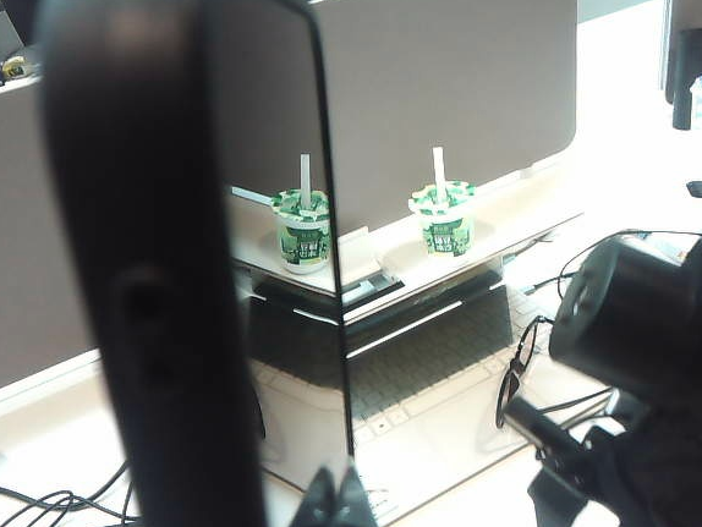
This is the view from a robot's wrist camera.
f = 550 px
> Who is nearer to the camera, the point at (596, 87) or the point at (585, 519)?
The point at (585, 519) is nearer the lens.
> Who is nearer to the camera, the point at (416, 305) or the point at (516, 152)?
The point at (416, 305) is nearer the lens.
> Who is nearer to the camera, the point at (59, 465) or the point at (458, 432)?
The point at (458, 432) is nearer the lens.
